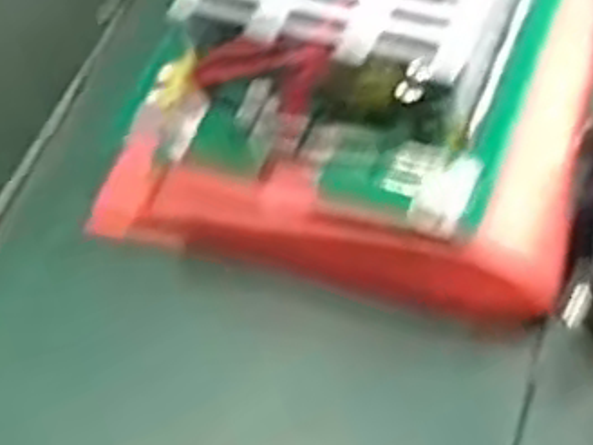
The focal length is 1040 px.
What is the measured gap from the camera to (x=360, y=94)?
0.480 m

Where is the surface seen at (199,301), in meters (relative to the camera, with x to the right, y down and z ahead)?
(-0.048, 0.039, 0.525)

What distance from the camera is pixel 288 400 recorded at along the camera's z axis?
1.632 ft

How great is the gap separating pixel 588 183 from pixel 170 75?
207mm

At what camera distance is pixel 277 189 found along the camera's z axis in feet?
1.578

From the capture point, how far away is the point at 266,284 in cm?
52.6

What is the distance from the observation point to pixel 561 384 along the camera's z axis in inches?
18.29

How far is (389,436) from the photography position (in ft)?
1.587

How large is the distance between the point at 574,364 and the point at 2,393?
0.862 feet

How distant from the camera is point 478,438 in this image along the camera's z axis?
471 millimetres

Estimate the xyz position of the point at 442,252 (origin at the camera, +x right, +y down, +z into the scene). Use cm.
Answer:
(6.4, 1.3, 45.9)

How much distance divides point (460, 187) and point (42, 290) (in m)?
0.215

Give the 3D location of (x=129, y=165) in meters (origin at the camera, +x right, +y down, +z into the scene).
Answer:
(-0.085, -0.029, 0.530)

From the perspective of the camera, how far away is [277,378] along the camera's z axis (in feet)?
1.653

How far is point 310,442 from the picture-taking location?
48.9 cm

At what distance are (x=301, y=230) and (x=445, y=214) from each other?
0.226 feet
